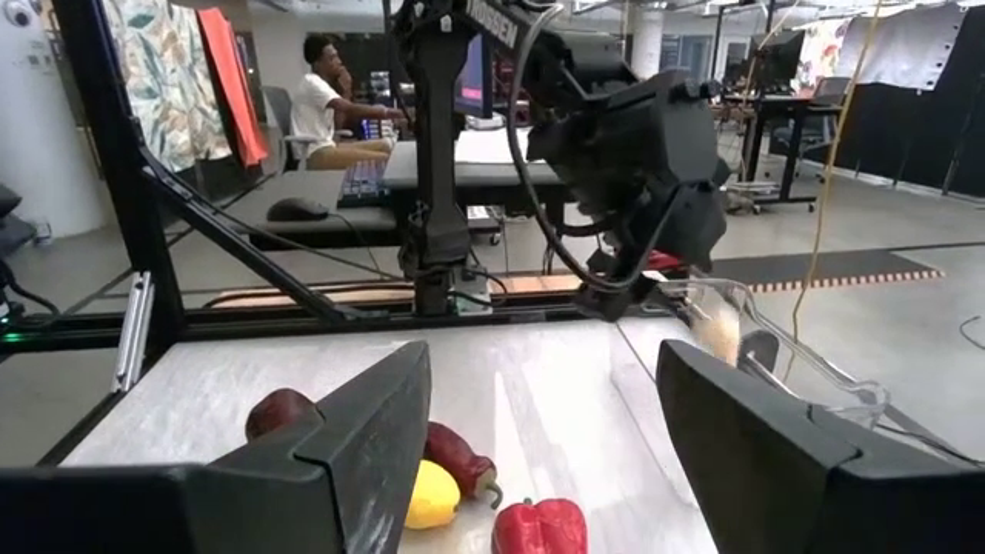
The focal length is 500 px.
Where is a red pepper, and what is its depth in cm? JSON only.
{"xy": [534, 530], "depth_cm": 33.2}
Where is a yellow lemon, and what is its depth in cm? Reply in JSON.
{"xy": [436, 497], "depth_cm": 39.2}
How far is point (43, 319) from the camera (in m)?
0.762
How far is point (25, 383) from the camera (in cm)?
63.5
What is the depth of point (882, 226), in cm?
427.7
